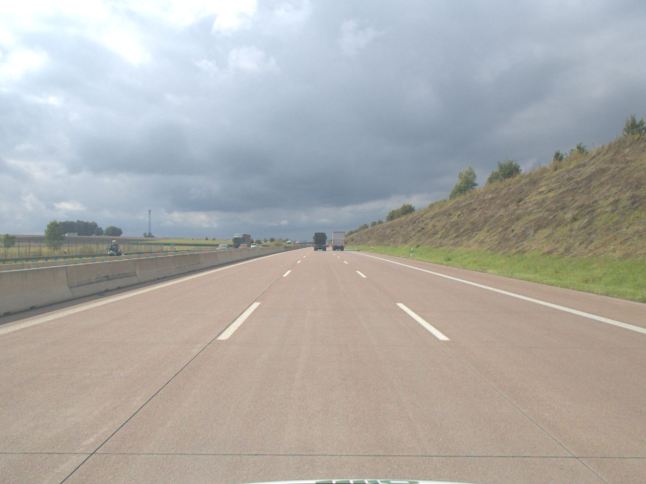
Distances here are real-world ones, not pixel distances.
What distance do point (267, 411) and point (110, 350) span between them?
4007 millimetres

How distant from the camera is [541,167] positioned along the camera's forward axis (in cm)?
7724

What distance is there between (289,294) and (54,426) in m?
13.3

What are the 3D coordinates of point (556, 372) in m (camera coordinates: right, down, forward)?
(2.79, 1.49, 7.78)

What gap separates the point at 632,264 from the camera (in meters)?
27.5

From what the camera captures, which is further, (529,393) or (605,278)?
(605,278)

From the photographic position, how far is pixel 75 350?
9033 millimetres

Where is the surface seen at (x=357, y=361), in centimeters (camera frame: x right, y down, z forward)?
(44, 145, 828)

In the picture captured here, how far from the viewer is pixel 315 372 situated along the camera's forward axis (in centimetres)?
767

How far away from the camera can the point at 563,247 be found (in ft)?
126

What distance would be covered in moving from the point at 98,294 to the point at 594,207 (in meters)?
33.4

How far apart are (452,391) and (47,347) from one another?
580 centimetres

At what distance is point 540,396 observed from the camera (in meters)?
6.56

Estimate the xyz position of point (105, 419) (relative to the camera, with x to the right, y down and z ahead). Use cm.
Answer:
(-187, 145, 564)

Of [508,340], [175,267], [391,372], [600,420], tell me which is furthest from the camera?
[175,267]

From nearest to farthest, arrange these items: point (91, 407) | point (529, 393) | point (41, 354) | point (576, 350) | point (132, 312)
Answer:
1. point (91, 407)
2. point (529, 393)
3. point (41, 354)
4. point (576, 350)
5. point (132, 312)

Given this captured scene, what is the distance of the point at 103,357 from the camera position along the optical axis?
857 cm

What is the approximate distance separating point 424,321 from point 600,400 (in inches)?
244

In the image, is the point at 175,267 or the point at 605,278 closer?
the point at 605,278

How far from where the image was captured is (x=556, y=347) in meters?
9.76

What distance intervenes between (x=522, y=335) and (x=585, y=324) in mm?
2359

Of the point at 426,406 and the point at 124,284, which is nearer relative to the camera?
the point at 426,406

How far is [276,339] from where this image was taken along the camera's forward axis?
33.2 ft
